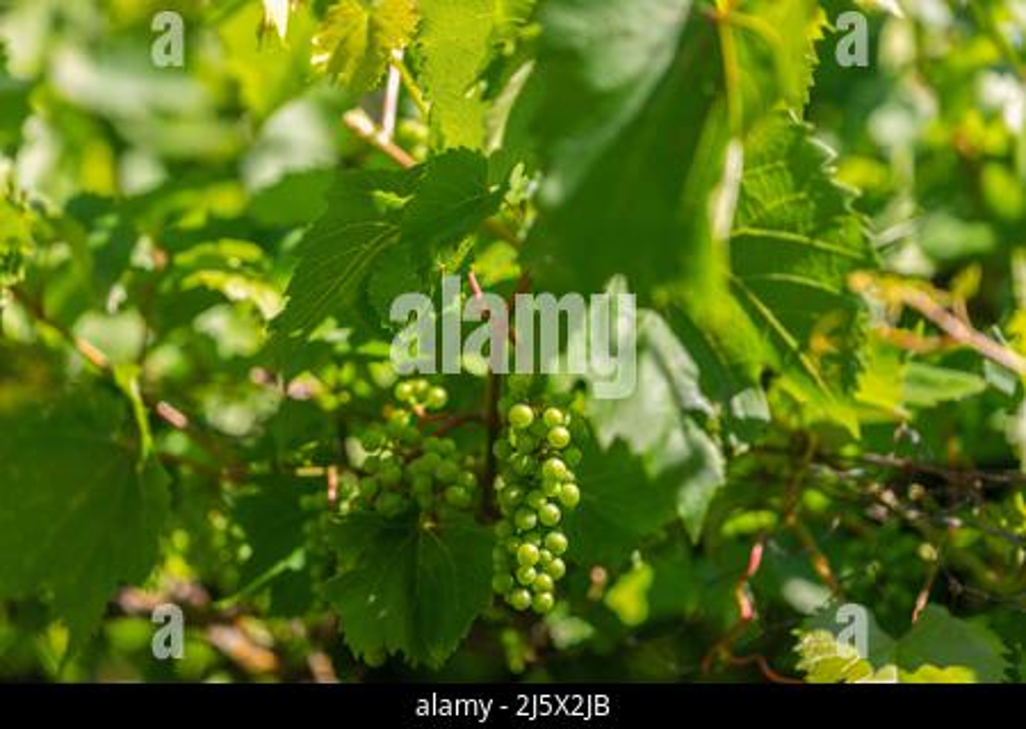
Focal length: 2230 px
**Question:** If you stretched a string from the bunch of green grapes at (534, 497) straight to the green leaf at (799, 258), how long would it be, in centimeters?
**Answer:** 13.9 cm.

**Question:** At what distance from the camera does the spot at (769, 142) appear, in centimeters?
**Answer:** 83.9 cm.

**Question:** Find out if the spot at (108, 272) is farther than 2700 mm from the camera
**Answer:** No.

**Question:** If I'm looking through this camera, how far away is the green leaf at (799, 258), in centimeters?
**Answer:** 85.0 cm.

